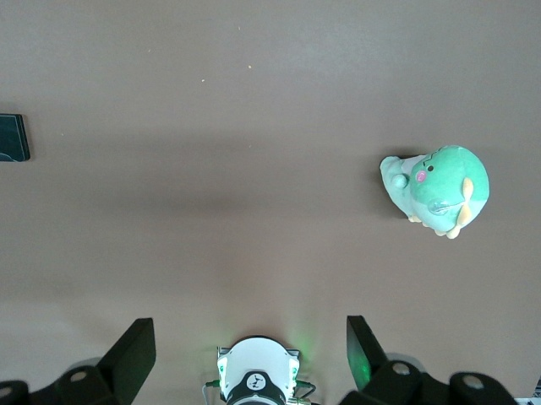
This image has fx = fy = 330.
The surface at (504, 176) has a depth from the camera of 60.8 centimeters.
Along the camera's viewing axis, the surface at (305, 328) is 72.8 centimeters out.
The surface at (209, 337) and the surface at (62, 305) sit about 32.5 centimeters from each other.
The surface at (444, 243) lies at roughly 65.6 centimeters from the camera.
The direct distance between the surface at (444, 243) and the surface at (87, 257) works out to 72.7 centimeters.
In the real scene, the surface at (504, 176) and the surface at (305, 328) are separated by 50.4 centimeters, point to point.
Measured from the camera, the surface at (209, 337) is 73.6 centimeters away.
The image puts the surface at (62, 305) at a depth of 70.8 centimeters.
